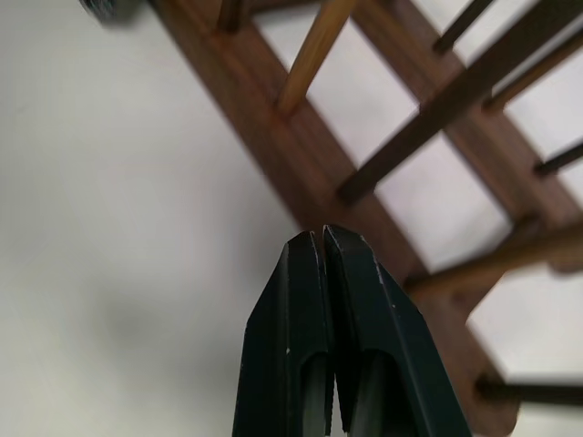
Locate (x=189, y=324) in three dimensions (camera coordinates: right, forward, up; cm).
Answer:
(-2.8, 10.8, -3.2)

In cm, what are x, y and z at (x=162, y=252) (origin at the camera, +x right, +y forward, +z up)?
(-3.8, 11.3, -1.1)

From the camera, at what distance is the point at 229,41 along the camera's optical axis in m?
0.144

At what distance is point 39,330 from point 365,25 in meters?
0.192

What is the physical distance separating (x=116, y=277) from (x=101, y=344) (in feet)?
0.062

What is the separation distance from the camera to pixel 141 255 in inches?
4.36

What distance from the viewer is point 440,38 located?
7.63 inches

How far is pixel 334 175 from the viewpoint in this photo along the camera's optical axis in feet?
0.441

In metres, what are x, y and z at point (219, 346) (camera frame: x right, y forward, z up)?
(-0.019, 0.108, -0.038)

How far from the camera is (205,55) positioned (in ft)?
0.467

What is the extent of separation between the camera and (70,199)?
0.109 m

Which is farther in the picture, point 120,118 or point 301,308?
point 120,118

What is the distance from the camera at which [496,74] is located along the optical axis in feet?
0.242

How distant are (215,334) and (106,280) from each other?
3.6cm

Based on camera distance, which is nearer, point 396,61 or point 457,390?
point 457,390

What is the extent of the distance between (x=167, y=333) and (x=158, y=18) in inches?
4.81

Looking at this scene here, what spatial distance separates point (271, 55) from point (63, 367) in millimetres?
129

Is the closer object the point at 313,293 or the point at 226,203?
the point at 313,293

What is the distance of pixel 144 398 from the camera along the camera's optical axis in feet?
0.319

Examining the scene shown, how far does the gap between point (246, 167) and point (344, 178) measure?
37 millimetres

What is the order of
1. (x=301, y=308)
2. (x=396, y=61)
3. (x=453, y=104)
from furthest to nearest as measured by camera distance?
1. (x=396, y=61)
2. (x=453, y=104)
3. (x=301, y=308)

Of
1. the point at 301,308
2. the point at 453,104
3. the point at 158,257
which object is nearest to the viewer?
the point at 301,308

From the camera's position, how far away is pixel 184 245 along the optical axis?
0.116 m
